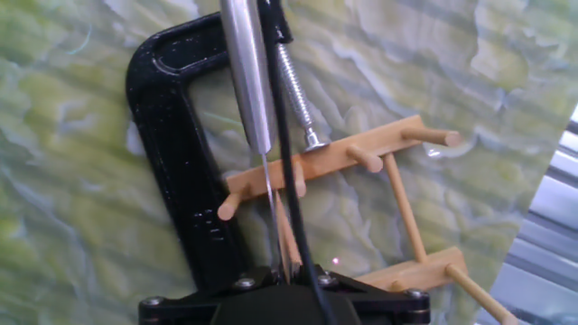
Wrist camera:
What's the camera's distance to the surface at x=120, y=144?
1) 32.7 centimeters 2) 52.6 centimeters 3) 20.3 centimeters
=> 1)
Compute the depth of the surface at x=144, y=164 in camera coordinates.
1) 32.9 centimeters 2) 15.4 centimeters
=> 1)
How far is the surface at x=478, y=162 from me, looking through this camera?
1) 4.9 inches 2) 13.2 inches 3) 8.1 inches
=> 2)
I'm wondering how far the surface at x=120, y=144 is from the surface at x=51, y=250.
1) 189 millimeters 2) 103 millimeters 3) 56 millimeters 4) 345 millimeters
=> 2)
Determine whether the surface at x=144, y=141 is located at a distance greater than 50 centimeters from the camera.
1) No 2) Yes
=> 1)
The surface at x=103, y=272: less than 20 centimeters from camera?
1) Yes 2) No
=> 2)
